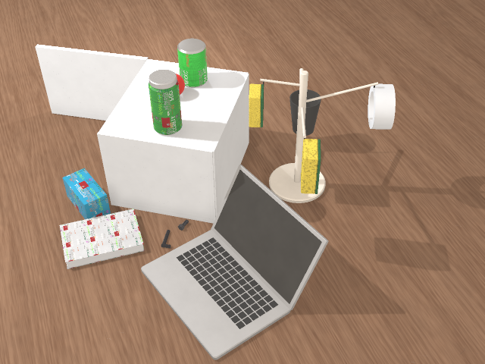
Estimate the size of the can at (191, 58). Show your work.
Physical size ~ 12.4 cm
Endpoints: (191, 38), (193, 86)
Apparent size = sqrt((193 - 191)**2 + (86 - 38)**2) = 48 px
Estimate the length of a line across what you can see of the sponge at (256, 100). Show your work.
Physical size ~ 10.4 cm
Endpoints: (256, 84), (256, 127)
Apparent size = 127 - 84 = 43 px
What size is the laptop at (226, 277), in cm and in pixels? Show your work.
Physical size ~ 35.5 cm
Endpoints: (184, 323), (292, 209)
Apparent size = sqrt((292 - 184)**2 + (323 - 209)**2) = 157 px
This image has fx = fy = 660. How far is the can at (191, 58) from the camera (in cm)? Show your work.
Depth = focal length * physical size / apparent size = 660 * 12.4 / 48 = 170.5 cm
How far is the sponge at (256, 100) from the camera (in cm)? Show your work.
Depth = focal length * physical size / apparent size = 660 * 10.4 / 43 = 159.6 cm
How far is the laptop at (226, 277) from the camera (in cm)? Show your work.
Depth = focal length * physical size / apparent size = 660 * 35.5 / 157 = 149.2 cm
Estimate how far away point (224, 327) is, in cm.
146.6
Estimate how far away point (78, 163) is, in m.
1.901
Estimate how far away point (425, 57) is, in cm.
230.8
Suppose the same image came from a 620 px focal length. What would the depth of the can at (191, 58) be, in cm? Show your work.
Depth = focal length * physical size / apparent size = 620 * 12.4 / 48 = 160.2 cm
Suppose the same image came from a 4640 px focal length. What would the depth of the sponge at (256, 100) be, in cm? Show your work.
Depth = focal length * physical size / apparent size = 4640 * 10.4 / 43 = 1122.2 cm
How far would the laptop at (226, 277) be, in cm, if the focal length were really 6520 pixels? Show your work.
Depth = focal length * physical size / apparent size = 6520 * 35.5 / 157 = 1474.3 cm
